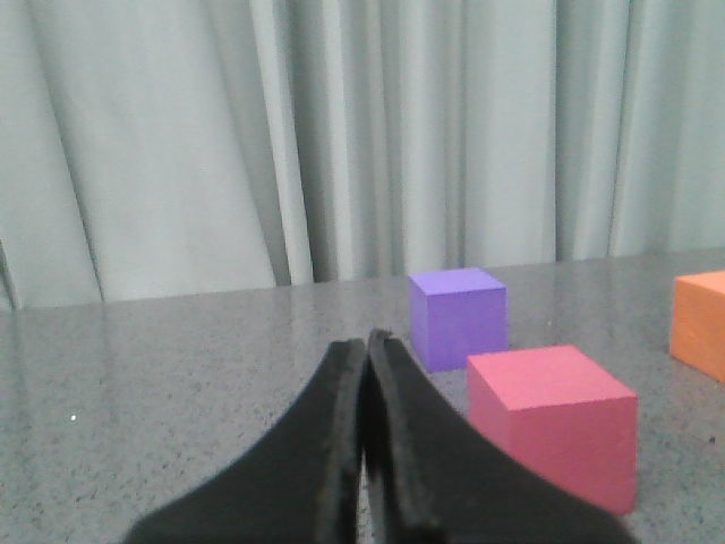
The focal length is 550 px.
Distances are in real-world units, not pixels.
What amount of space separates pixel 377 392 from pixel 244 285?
0.58m

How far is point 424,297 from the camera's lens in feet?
1.35

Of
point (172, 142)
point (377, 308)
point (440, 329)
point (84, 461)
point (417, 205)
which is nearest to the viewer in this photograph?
point (84, 461)

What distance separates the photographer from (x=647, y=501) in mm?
265

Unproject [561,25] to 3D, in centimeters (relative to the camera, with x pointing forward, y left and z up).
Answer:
(65.4, -23.1, 25.8)

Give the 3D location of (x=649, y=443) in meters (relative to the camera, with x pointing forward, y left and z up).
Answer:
(0.310, -0.158, -0.109)

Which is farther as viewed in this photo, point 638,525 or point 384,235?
point 384,235

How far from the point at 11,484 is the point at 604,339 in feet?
1.38

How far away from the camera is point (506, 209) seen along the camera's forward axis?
0.69 meters

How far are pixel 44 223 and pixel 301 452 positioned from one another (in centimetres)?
64.3

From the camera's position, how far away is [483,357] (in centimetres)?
29.5

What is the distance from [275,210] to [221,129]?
4.42 inches

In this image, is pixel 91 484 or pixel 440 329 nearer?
pixel 91 484

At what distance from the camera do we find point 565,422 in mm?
245

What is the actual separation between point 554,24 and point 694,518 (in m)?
0.54

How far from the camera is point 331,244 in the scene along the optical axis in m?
0.69

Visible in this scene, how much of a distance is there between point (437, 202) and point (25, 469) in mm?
489

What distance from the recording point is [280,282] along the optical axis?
68.9cm

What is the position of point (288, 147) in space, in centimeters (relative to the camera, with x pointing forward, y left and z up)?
(63.2, 8.5, 11.2)

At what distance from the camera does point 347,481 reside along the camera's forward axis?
0.245ft

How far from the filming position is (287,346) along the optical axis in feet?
1.57

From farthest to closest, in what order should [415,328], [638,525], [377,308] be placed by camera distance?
[377,308]
[415,328]
[638,525]

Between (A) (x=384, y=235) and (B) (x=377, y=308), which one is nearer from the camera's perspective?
(B) (x=377, y=308)
